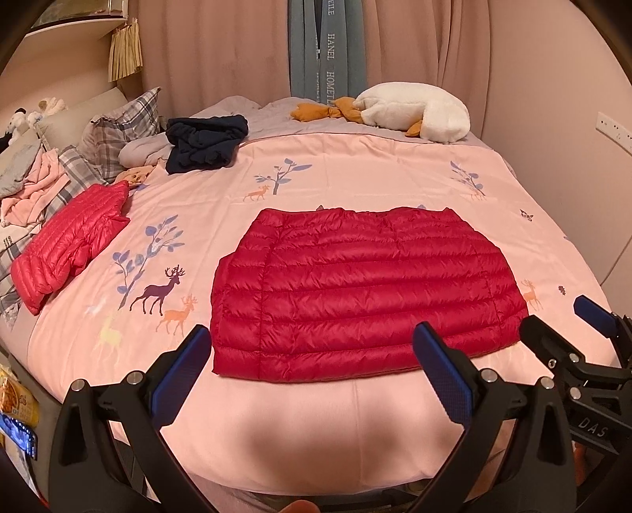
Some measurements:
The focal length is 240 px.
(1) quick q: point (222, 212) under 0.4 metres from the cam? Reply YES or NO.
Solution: NO
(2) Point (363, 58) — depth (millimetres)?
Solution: Somewhere near 1047 millimetres.
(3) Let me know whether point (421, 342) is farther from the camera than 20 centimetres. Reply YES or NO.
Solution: NO
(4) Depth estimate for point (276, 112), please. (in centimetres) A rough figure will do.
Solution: Depth: 108 centimetres.
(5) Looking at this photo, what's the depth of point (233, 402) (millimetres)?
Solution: 236 millimetres from the camera.
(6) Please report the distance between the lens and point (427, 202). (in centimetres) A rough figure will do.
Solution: Roughly 55 centimetres from the viewpoint.
